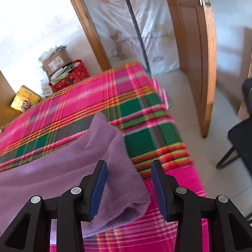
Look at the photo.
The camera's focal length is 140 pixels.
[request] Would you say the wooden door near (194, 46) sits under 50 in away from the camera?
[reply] yes
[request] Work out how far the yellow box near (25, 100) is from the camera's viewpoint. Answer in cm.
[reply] 106.7
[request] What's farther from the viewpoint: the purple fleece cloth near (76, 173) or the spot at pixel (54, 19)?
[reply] spot at pixel (54, 19)
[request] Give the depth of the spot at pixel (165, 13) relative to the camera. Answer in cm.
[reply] 105.8
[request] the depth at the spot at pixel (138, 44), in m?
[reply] 1.303
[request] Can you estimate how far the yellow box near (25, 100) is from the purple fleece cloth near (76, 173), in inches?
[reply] 52.0
